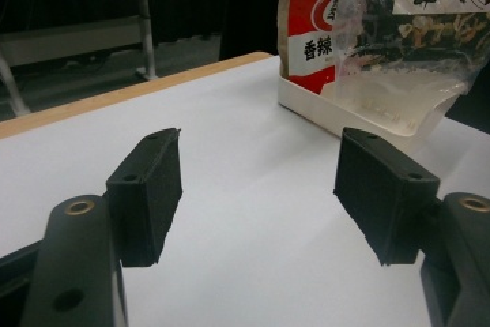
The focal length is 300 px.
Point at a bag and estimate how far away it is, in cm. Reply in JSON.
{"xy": [389, 41], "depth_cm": 27.2}
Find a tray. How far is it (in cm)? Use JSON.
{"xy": [334, 111], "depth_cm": 41.3}
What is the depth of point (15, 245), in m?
0.25
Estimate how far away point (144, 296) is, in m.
0.23
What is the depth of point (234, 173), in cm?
35.6
